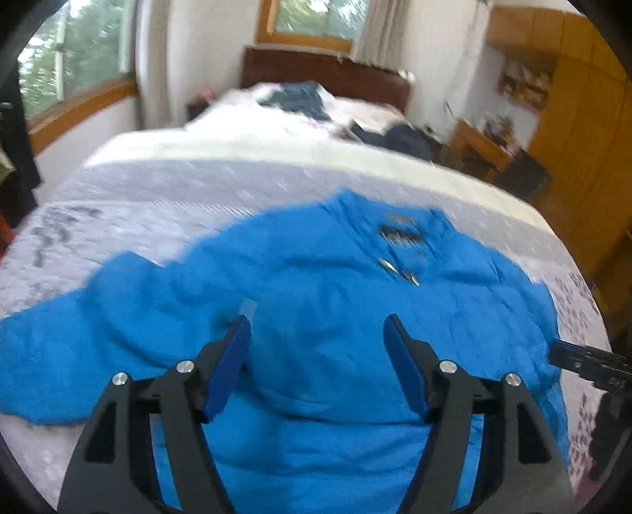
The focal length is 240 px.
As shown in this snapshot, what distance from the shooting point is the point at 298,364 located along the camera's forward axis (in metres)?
0.172

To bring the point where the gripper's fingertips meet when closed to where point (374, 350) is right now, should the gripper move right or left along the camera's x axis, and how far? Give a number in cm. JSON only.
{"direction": "right", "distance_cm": 5.0}

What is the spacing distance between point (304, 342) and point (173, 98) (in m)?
2.431

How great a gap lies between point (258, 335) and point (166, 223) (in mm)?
225

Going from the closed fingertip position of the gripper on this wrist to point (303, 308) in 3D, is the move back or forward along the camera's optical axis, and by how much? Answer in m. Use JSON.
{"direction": "forward", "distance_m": 0.083}

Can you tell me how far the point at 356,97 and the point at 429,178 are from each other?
2134 millimetres

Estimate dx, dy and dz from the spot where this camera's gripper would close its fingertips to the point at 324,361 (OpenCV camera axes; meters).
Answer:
(0.006, 0.044, 0.047)

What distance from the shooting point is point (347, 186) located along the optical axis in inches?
16.36

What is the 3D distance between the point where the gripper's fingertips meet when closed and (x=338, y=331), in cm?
8.0

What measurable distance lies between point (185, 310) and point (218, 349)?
0.410 feet

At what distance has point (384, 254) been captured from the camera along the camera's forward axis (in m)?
0.299

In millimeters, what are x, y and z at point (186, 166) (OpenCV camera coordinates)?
(-250, -178, 391)

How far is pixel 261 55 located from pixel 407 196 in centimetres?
246.1

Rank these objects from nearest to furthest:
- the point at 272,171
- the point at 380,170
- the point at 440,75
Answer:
the point at 272,171 → the point at 380,170 → the point at 440,75

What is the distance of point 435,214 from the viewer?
1.192 ft

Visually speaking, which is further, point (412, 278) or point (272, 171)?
point (272, 171)

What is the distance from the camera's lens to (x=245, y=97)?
1.756 meters

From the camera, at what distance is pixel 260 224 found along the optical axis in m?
0.292

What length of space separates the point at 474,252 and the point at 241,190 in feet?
1.246

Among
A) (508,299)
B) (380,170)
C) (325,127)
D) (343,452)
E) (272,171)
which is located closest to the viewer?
(343,452)

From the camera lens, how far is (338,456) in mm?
137

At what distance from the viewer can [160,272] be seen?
0.206 m

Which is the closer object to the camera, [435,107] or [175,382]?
[175,382]

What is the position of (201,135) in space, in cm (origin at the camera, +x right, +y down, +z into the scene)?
(-29.1, -31.1, 50.3)

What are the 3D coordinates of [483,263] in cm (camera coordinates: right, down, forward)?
(25.7, 0.6, 31.2)

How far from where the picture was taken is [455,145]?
87.01 inches
